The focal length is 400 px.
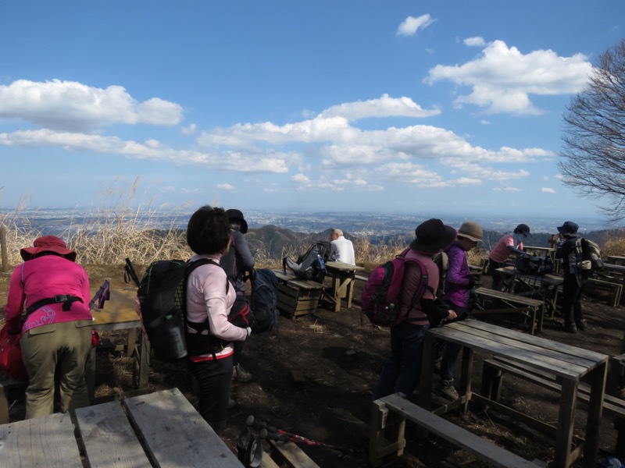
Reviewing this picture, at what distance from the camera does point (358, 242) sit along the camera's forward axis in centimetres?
1246

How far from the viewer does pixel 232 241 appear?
136 inches

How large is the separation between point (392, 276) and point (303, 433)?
1.41 m

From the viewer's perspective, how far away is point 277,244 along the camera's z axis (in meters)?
11.7

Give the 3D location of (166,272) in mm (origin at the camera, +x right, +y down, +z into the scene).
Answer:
(-749, 198, 2051)

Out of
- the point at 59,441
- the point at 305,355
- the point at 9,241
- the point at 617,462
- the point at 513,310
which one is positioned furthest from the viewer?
the point at 9,241

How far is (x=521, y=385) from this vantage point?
13.4 feet

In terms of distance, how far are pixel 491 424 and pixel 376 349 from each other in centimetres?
179

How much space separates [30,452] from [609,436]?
12.9ft

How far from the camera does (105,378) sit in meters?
3.77

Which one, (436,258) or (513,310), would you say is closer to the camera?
(436,258)

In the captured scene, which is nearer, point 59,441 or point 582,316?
point 59,441

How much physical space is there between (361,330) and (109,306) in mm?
3366

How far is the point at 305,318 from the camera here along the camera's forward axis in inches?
241

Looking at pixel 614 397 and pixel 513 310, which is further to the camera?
pixel 513 310

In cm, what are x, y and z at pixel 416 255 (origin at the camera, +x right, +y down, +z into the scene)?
(77, 16, 296)

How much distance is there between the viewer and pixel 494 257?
750 centimetres

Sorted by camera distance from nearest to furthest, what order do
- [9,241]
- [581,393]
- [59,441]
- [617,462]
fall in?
[59,441] → [617,462] → [581,393] → [9,241]

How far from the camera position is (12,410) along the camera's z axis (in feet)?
10.3

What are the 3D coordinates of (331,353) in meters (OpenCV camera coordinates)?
(0.23, 1.43, 4.78)

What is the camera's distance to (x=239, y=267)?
3.61 meters

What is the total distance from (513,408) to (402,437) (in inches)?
56.0

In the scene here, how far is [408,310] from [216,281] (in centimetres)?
149
